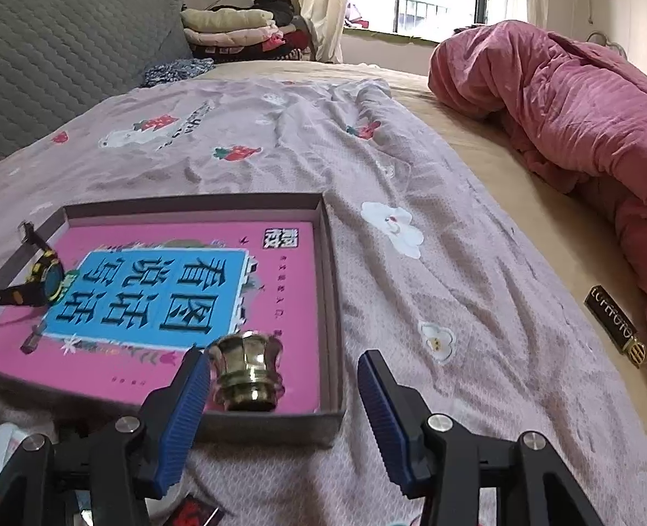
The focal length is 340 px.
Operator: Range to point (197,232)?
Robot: around 0.310 metres
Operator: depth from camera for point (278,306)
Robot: around 0.236 metres
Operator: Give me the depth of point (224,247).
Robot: around 0.291 metres
